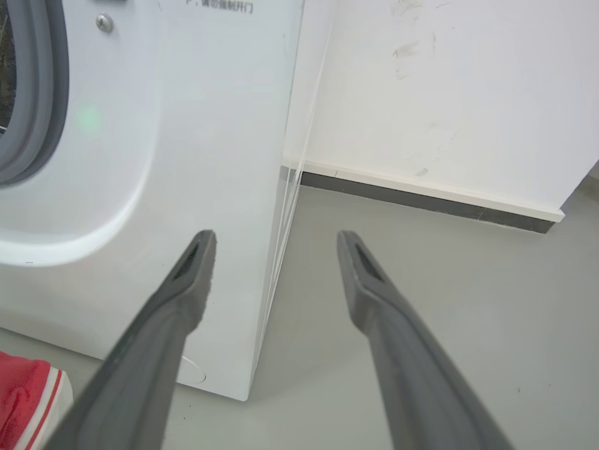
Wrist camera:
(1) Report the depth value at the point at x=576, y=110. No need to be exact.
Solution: Approximately 68 cm.
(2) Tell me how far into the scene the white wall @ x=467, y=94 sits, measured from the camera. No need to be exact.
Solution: Approximately 69 cm.
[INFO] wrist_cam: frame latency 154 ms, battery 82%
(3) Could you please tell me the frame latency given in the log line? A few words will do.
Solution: 154 ms
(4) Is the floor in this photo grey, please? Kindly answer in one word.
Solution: Yes
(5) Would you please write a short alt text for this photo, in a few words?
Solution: Open gripper beside a white front-loading machine
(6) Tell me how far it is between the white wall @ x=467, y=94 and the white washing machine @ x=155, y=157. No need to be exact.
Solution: Approximately 73 cm.
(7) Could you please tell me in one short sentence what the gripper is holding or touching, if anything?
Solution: The gripper is not holding anything.
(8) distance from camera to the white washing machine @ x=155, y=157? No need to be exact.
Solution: Approximately 17 cm.
